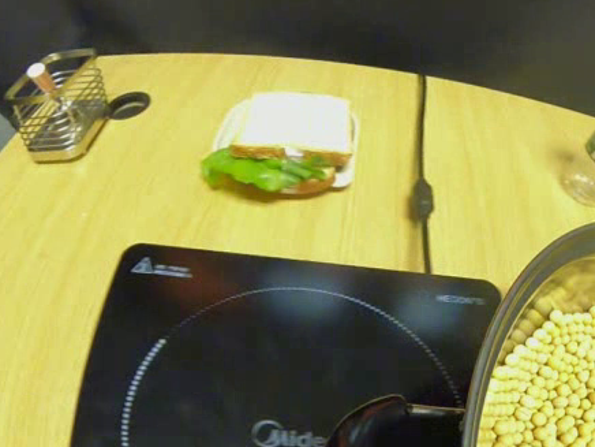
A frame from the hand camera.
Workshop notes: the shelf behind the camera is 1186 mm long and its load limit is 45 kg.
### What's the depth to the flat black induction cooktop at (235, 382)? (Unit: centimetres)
23.7 cm

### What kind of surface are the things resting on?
A light wooden table

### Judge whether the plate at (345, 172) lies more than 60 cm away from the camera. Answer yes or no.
no

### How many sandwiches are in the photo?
One

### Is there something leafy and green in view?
Yes

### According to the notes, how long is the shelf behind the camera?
1186 mm

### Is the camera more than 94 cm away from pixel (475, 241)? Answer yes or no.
no

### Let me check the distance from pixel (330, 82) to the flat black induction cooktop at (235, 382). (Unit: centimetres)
46.0 cm

